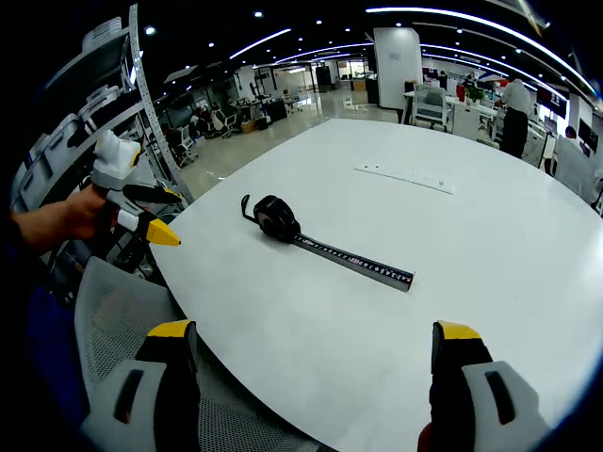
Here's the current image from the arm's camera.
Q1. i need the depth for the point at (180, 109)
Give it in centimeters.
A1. approx. 452.5 cm

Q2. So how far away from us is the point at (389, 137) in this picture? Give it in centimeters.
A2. approx. 73.6 cm

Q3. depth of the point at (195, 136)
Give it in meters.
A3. approx. 4.979 m

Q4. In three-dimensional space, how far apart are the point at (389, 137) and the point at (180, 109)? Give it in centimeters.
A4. approx. 683.0 cm

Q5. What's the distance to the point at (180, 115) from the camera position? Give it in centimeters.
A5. approx. 460.0 cm

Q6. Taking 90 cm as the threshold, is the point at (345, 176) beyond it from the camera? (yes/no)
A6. no

